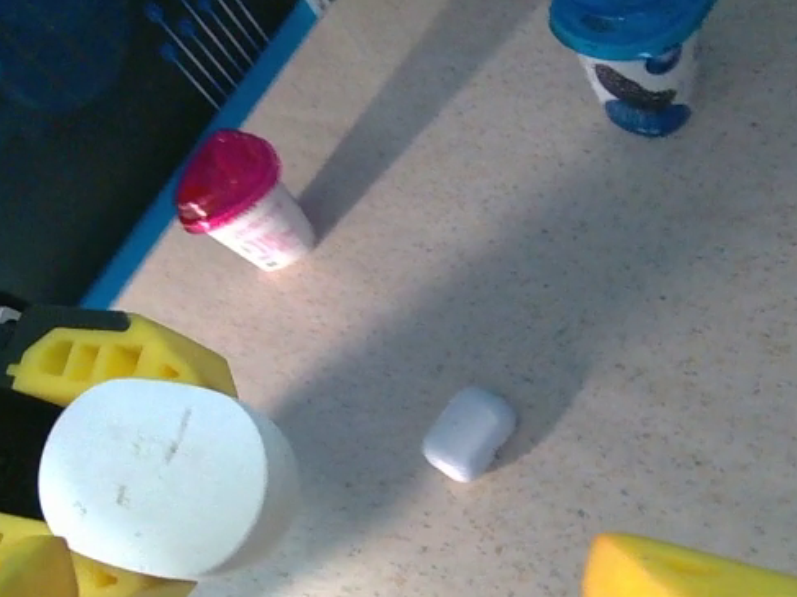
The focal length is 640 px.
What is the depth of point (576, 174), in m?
0.47
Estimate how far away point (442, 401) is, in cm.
44.2
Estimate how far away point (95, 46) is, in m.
0.68
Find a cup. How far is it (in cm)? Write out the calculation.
Pixel: (234, 200)
Opposite edges: (188, 167), (311, 228)
Apparent span = sqrt((311 - 188)^2 + (228 - 167)^2) = 137 px
Actual span ≈ 11.7 cm
Depth = focal length * actual span / apparent span = 640 * 11.7 / 137 = 54.7 cm
